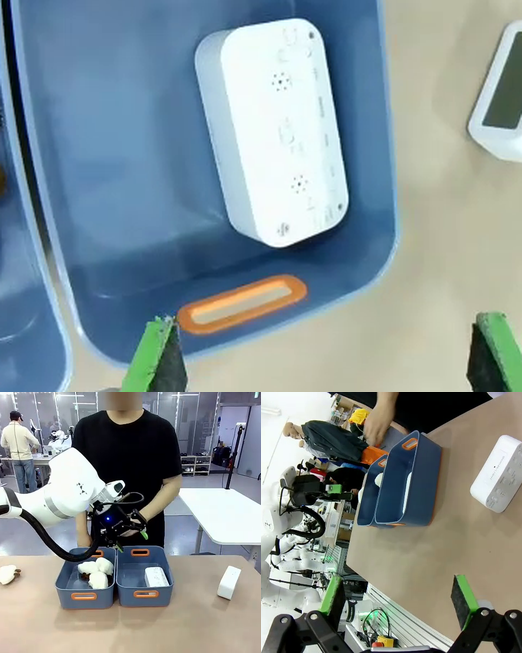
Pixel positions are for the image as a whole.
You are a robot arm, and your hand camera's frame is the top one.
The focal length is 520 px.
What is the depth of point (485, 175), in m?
0.516
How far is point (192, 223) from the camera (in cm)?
34.5
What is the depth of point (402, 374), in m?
0.497
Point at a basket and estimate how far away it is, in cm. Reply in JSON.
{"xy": [343, 12], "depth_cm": 31.7}
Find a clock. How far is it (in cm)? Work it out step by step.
Position in the image: (279, 134)
Edge pixels: (253, 24), (296, 241)
Apparent size = √((296 - 253)² + (241 - 24)²) = 221 px
Real size ≈ 13.7 cm
Depth = focal length · real size / apparent size = 520 · 13.7 / 221 = 32.2 cm
